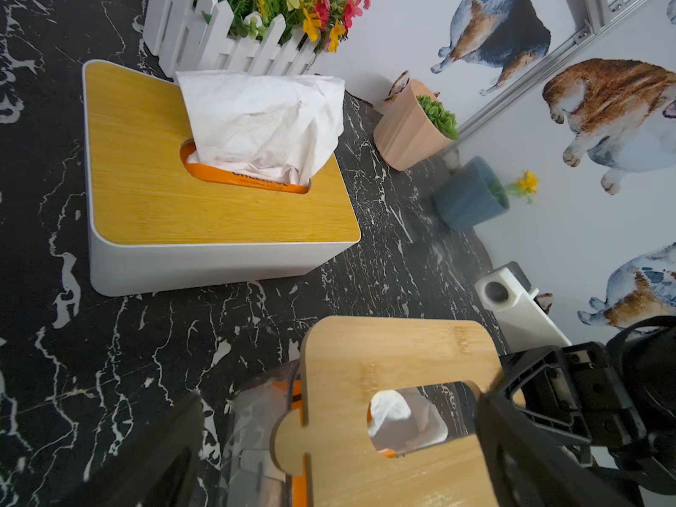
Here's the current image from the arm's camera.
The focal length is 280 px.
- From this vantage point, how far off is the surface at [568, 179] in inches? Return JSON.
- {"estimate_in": 26.1}
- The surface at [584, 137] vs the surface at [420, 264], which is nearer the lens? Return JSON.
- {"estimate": "surface at [420, 264]"}
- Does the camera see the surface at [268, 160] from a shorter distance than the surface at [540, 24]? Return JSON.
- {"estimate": true}
